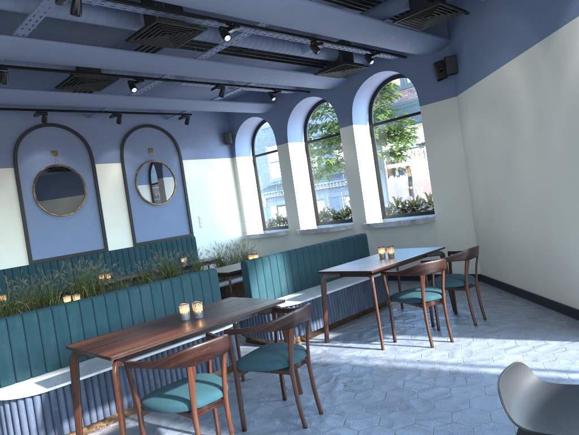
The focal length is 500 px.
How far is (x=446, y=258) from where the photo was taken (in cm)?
510

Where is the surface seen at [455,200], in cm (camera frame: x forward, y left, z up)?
(740, -245, 25)

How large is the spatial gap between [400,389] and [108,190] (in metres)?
6.74

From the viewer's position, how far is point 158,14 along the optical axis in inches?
191

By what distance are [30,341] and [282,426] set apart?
206 cm

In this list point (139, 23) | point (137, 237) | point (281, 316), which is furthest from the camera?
point (137, 237)

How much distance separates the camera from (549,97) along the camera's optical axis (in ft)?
15.6

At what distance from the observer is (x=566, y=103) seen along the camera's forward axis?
4.49 meters

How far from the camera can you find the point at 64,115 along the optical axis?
844cm

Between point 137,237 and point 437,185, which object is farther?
point 137,237

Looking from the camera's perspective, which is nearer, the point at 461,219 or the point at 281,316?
the point at 281,316

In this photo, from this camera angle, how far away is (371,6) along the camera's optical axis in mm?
6338

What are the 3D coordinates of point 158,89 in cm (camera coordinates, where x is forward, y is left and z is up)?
(907, 238, 232)

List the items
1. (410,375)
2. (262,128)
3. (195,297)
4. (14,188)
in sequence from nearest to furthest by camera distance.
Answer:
(410,375)
(195,297)
(14,188)
(262,128)

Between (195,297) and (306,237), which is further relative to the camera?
(306,237)

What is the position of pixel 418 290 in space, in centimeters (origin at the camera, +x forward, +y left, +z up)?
(487, -125, -71)

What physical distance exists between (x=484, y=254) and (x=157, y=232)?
578 centimetres

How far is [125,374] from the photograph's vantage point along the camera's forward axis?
3965 millimetres

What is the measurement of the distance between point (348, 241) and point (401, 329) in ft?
5.48

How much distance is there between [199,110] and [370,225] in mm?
3621

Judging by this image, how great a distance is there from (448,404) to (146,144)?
7.63 m

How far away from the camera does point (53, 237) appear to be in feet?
26.8

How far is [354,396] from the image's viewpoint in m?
3.76
